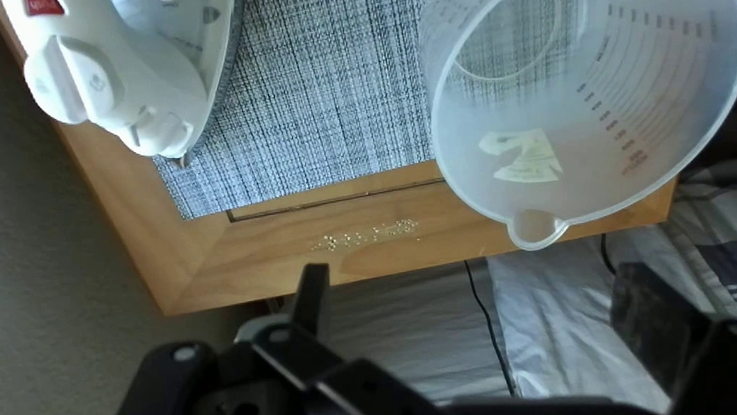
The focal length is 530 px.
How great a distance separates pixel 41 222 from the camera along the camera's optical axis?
0.414 metres

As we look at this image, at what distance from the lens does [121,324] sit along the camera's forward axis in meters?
0.500

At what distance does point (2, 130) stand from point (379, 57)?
0.278 meters

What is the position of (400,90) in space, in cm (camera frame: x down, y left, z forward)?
(-7.5, -2.1, 34.0)

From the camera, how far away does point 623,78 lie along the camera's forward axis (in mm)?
296

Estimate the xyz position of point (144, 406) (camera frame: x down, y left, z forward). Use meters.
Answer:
(0.035, 0.039, 0.092)

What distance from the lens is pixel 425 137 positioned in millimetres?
361

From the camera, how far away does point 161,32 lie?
253 mm

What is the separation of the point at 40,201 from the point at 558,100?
15.34 inches

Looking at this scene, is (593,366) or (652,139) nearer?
(652,139)

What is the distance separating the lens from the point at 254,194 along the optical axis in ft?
1.217

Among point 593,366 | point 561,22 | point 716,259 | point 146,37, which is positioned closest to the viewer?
point 146,37

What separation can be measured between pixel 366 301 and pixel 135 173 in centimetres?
43.8

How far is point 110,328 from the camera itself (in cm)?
48.5

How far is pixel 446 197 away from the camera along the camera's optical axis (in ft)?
1.284

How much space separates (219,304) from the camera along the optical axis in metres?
0.428

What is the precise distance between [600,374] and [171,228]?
47.7 centimetres

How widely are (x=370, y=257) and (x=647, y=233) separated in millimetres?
421

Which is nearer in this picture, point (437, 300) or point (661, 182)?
point (661, 182)

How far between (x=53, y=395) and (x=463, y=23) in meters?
0.399

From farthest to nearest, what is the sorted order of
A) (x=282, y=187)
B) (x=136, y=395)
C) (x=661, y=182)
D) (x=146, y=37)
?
(x=282, y=187), (x=661, y=182), (x=146, y=37), (x=136, y=395)

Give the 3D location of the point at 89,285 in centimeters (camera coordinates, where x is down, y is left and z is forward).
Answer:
(6.8, 24.3, 46.4)
